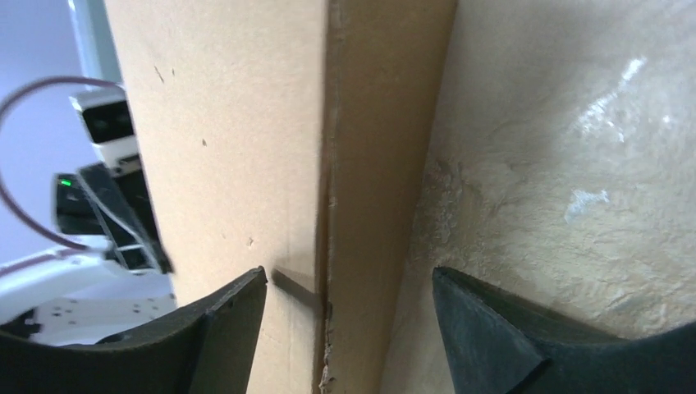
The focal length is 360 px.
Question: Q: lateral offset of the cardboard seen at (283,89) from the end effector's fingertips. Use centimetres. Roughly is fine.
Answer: It's 2 centimetres to the left.

